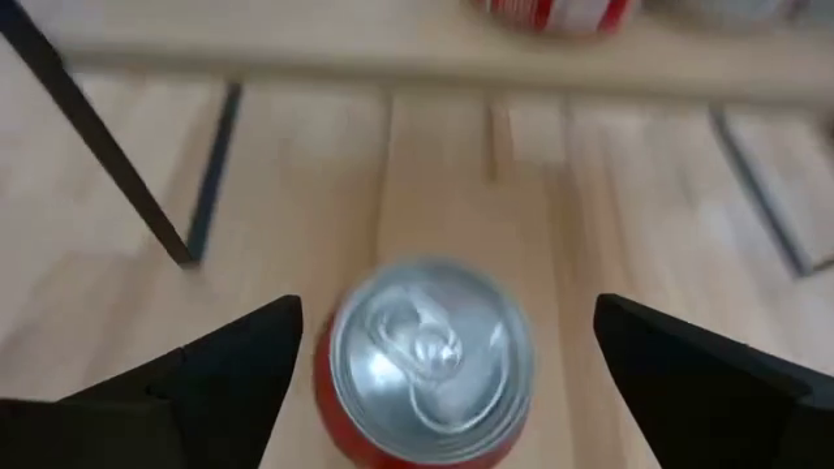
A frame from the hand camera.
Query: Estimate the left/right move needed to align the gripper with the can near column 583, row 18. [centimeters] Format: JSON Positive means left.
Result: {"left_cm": -4.4}
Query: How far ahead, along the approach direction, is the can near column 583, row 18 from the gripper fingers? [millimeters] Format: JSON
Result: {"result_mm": 57}
